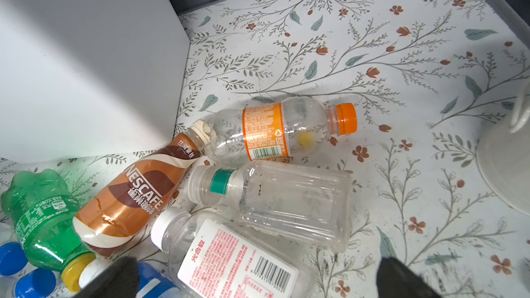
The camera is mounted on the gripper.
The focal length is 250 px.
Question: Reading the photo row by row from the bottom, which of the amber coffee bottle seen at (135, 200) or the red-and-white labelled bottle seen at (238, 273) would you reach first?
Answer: the red-and-white labelled bottle

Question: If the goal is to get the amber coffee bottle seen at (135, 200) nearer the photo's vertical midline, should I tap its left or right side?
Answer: left

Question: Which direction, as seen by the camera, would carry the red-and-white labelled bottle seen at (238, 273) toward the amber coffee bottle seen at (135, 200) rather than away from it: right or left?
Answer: left

